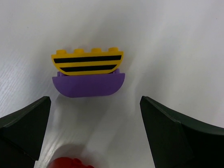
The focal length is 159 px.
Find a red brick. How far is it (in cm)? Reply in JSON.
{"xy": [73, 167], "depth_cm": 14.6}
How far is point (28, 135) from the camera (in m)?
0.102
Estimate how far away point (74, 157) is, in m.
0.165
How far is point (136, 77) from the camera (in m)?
0.171
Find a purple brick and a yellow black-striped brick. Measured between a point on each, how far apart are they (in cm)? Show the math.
Purple brick: pixel (88, 85), depth ≈ 13.7 cm
Yellow black-striped brick: pixel (87, 61), depth ≈ 13.8 cm
Difference in the image plane ≈ 2.1 cm
Depth difference = 13.8 − 13.7 = 0.1 cm
Distance = √(difference in the image plane² + depth difference²) = √(2.1² + 0.1²) = 2.1 cm
